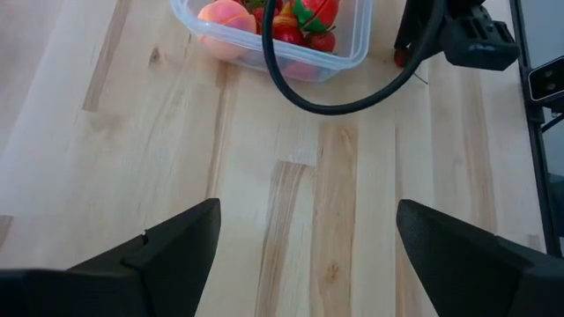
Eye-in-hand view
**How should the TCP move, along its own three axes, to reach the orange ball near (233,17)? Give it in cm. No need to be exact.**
6 centimeters left, then 9 centimeters up, then 18 centimeters forward

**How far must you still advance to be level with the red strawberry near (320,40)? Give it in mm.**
roughly 216 millimeters

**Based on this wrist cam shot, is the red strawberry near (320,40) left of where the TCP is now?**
no

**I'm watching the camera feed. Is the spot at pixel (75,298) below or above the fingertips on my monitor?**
below

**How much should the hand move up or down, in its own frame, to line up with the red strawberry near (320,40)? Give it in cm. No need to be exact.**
7 centimeters up

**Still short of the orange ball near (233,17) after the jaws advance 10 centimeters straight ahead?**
yes

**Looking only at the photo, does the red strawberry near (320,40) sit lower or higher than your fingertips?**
higher

